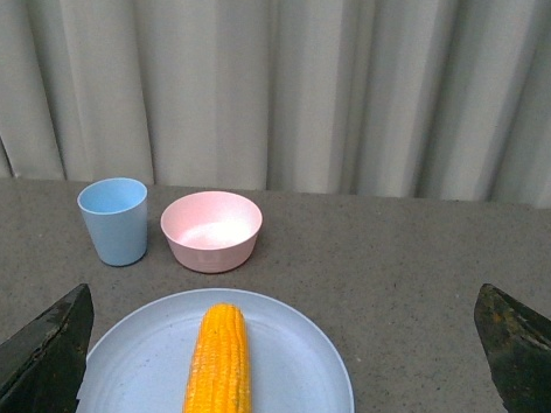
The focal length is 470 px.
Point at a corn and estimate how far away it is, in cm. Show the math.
Location: (216, 387)
Edge pixels: (187, 384), (250, 384)
Size in the image = 250 - 187 = 63 px
Real size ≈ 4.9 cm
Depth = focal length * real size / size in the image = 470 * 4.9 / 63 = 36.6 cm
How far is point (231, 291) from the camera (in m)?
0.47
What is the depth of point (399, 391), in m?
0.40
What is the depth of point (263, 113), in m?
0.65
